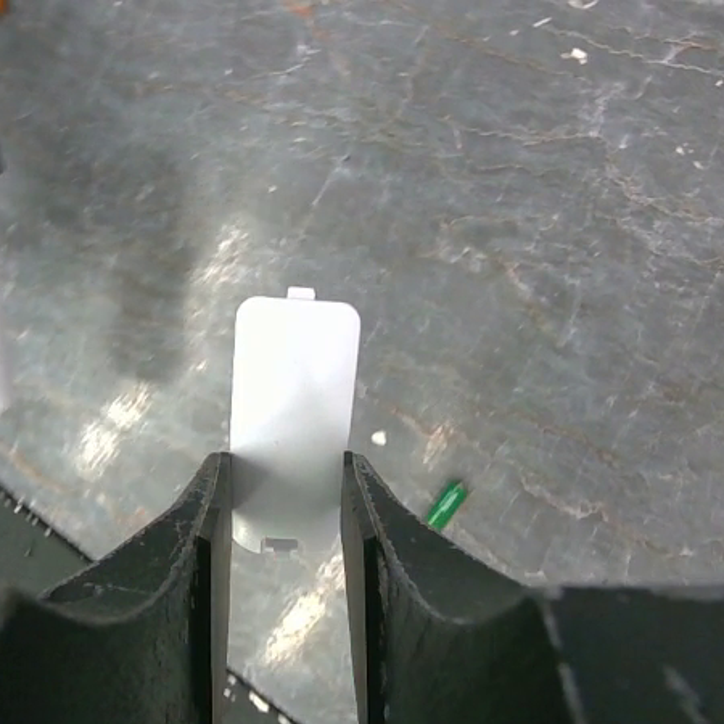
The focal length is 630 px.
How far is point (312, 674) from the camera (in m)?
0.334
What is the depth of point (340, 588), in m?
0.328
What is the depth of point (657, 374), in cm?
29.7
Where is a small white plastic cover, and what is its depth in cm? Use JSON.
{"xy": [296, 341], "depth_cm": 13.8}
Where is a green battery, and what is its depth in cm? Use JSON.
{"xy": [451, 497], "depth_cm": 30.7}
